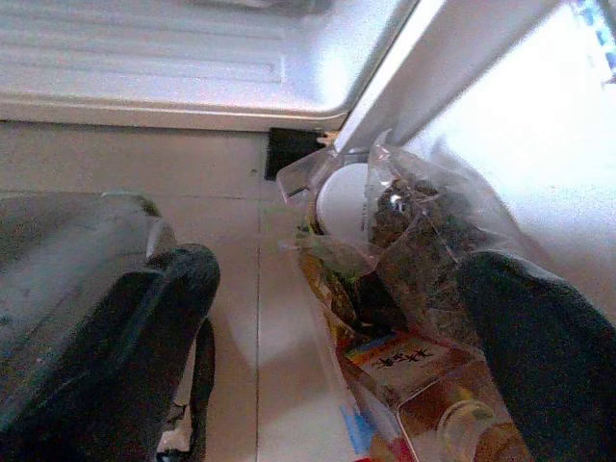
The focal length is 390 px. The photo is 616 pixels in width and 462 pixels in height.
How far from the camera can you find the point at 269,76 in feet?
1.375

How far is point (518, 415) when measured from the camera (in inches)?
3.11

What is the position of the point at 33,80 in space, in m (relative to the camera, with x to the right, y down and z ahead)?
(-0.274, -0.145, 0.386)

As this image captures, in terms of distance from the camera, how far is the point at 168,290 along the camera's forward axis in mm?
74

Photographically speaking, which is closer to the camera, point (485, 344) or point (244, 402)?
point (485, 344)

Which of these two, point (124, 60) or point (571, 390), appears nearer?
point (571, 390)

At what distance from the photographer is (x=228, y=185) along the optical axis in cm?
48.8

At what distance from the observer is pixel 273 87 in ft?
1.375

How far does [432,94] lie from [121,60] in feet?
1.038

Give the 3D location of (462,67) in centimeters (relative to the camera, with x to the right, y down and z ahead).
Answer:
(9.7, -9.9, 24.2)

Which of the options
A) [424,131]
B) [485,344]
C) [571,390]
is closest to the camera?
[571,390]

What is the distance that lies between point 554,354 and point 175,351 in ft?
0.240

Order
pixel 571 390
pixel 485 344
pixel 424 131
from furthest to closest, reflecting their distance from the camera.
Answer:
pixel 424 131 > pixel 485 344 > pixel 571 390

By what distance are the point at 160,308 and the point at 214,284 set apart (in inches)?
1.31

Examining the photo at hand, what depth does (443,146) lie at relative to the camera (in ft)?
0.964

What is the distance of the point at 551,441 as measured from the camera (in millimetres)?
71

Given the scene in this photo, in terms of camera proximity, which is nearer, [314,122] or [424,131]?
[424,131]

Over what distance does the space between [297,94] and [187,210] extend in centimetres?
19.4

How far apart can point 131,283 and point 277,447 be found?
0.473 m

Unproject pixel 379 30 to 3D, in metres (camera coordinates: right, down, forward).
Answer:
(0.066, -0.178, 0.351)

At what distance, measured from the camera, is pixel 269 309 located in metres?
0.490

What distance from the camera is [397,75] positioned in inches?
10.23

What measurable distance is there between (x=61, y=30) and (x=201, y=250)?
0.418 meters
